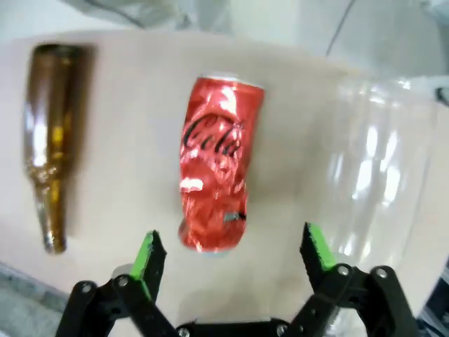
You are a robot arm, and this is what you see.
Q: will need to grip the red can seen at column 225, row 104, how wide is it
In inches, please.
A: 1.8 inches
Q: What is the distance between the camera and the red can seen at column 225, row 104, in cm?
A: 15.9 centimetres
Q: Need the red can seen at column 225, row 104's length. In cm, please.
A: 12.0 centimetres
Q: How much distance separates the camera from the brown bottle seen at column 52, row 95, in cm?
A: 16.8 centimetres
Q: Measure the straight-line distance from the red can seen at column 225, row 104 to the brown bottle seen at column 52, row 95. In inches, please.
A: 5.6 inches
